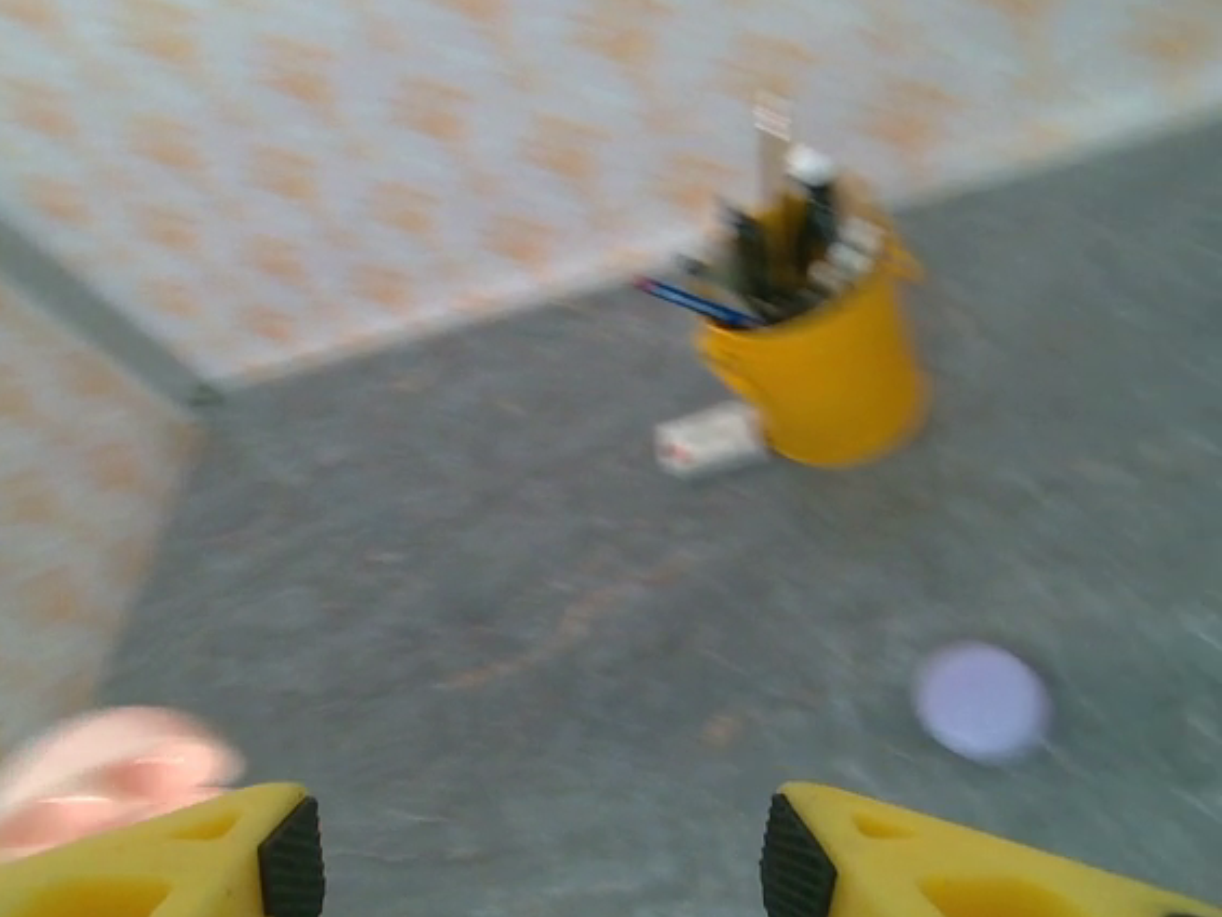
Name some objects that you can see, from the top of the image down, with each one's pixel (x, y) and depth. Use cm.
1. black marker: [814, 171]; 38.7 cm
2. white eraser: [866, 236]; 38.8 cm
3. black marker: [749, 258]; 42.5 cm
4. white eraser: [848, 260]; 38.3 cm
5. white eraser: [827, 275]; 38.3 cm
6. blue pen: [708, 308]; 41.3 cm
7. yellow cup: [842, 383]; 41.6 cm
8. white eraser: [729, 435]; 49.7 cm
9. purple round lid: [978, 701]; 35.6 cm

